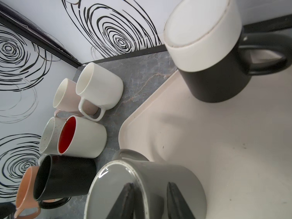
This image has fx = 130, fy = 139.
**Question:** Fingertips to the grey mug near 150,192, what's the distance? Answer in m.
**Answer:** 0.006 m.

